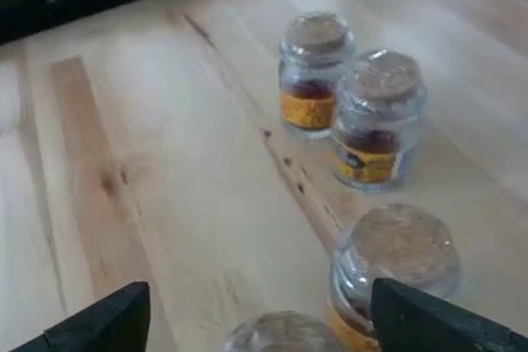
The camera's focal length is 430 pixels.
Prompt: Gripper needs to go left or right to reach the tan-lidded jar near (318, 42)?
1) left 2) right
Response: 2)

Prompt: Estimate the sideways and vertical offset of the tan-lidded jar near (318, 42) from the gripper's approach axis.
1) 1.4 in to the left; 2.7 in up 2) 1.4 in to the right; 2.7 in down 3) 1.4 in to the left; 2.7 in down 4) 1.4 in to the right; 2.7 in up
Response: 4)

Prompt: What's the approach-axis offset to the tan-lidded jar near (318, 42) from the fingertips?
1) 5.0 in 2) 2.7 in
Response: 1)

